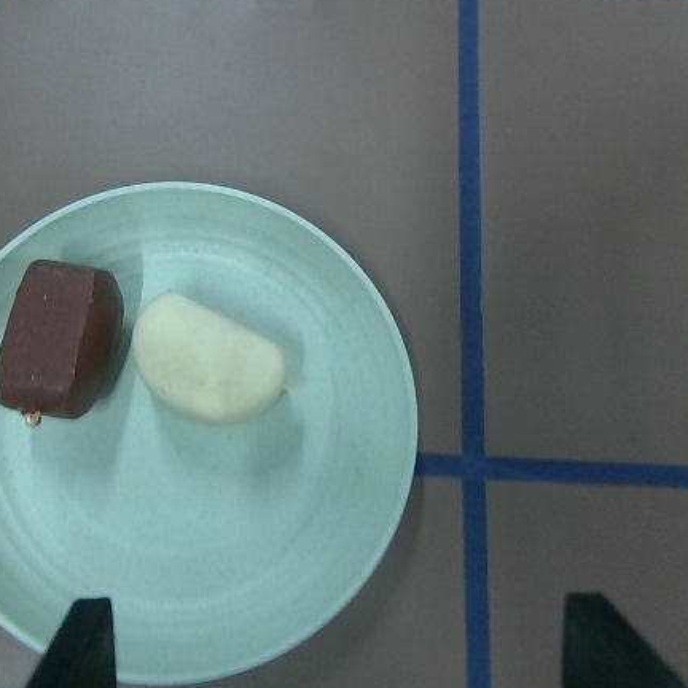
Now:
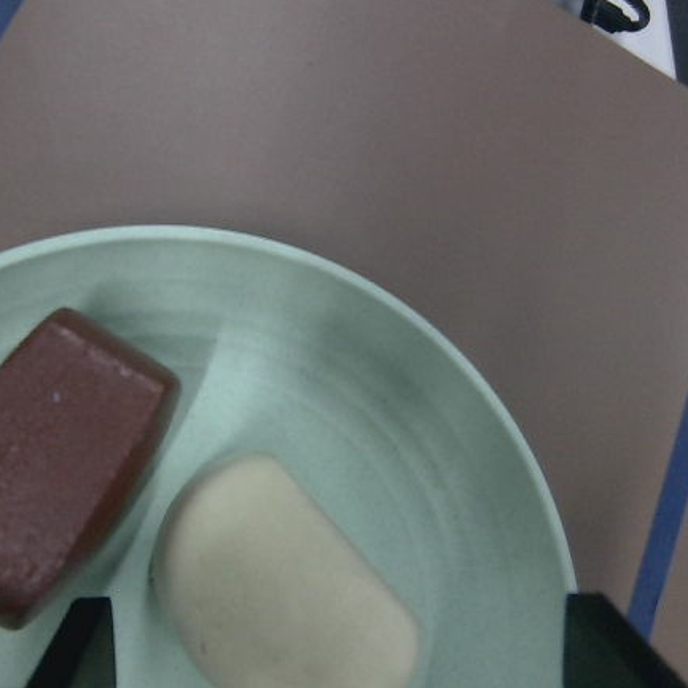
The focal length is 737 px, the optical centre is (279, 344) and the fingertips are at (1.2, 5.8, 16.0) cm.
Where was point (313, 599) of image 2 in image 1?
[212, 348]
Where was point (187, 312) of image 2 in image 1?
[119, 245]
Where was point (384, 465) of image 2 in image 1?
[265, 284]
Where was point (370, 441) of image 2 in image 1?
[251, 274]
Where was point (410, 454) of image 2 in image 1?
[277, 272]
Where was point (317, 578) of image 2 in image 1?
[210, 337]
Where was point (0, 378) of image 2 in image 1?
[18, 300]
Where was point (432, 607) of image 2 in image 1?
[325, 352]
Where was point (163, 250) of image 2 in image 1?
[84, 215]
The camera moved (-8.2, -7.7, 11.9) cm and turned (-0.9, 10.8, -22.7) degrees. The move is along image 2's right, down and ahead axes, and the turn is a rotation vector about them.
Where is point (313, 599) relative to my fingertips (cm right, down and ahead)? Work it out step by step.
Same point in image 1: (212, 348)
Lens distortion: small
Without the rotation = (212, 348) rotated by (0.9, -10.8, 22.7) degrees = (78, 282)
Parallax in y = 282 - 599 = -317 px
Pixels from centre = 282 - 344 = -62 px
Depth = (focal length * move down - pixels from centre * move ahead) / parallax = (737 * (-7.7) - (-62) * 11.9) / (-317) = (-5674.9 - (-737.8)) / (-317) = -4937.1 / (-317) = 15.6 cm
Right of the camera = (x - centre x) * depth / focal length = (313 - 279) * 15.6 / 737 = 0.7 cm
Down from the camera = (y - centre y) * depth / focal length = (599 - 344) * 15.6 / 737 = 5.4 cm
From the fingertips = (right, down, depth) - fingertips = (0.7, 5.4, 15.6) - (1.2, 5.8, 16.0) = (-0.5, -0.4, -0.4) cm
Between the fingers? yes
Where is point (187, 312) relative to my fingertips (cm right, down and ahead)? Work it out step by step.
Same point in image 1: (119, 245)
Lens distortion: small
Without the rotation = (119, 245) rotated by (0.9, -10.8, 22.7) degrees = (26, 142)
Parallax in y = 142 - 312 = -170 px
Pixels from centre = 142 - 344 = -202 px
Depth = (focal length * move down - pixels from centre * move ahead) / parallax = (737 * (-7.7) - (-202) * 11.9) / (-170) = (-5674.9 - (-2403.8)) / (-170) = -3271.1 / (-170) = 19.2 cm
Right of the camera = (x - centre x) * depth / focal length = (187 - 279) * 19.2 / 737 = -2.4 cm
Down from the camera = (y - centre y) * depth / focal length = (312 - 344) * 19.2 / 737 = -0.8 cm
From the fingertips = (right, down, depth) - fingertips = (-2.4, -0.8, 19.2) - (1.2, 5.8, 16.0) = (-3.6, -6.6, 3.2) cm
Between the fingers? no
